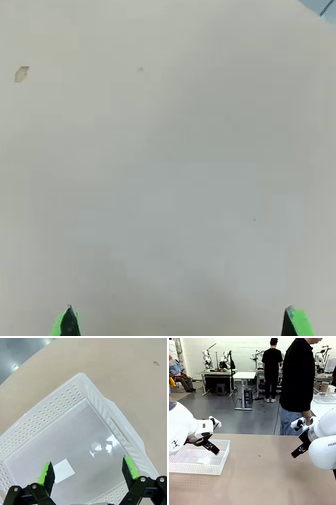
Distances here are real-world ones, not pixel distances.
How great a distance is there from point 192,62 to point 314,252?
0.18m

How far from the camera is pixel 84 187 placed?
0.840 feet

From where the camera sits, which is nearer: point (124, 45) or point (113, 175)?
point (113, 175)

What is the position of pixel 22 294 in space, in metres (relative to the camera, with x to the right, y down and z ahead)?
(-0.102, 0.086, 0.228)

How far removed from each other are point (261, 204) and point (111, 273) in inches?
4.83

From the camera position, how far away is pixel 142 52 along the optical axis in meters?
0.29

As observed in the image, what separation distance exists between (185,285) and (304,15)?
288mm

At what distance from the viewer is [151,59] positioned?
29.3cm

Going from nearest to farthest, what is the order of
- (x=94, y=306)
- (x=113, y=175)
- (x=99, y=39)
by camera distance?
(x=94, y=306), (x=113, y=175), (x=99, y=39)

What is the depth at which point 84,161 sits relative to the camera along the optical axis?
262mm

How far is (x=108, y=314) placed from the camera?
9.13 inches

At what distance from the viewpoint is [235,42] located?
31.0cm

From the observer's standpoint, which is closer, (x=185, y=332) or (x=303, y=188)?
(x=185, y=332)

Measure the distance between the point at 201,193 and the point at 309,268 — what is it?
102 mm

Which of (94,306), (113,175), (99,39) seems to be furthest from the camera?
(99,39)

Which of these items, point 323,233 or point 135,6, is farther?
point 135,6

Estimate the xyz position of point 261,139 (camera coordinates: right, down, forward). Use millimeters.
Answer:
(75, -24, 285)

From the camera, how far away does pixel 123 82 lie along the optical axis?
284mm

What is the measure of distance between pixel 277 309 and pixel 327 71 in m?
0.22

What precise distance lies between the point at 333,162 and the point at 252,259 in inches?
4.43

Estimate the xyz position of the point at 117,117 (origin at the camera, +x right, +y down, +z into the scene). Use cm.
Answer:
(-3.8, -3.8, 27.5)

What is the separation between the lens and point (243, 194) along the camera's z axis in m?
0.27

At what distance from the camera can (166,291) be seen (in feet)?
0.79
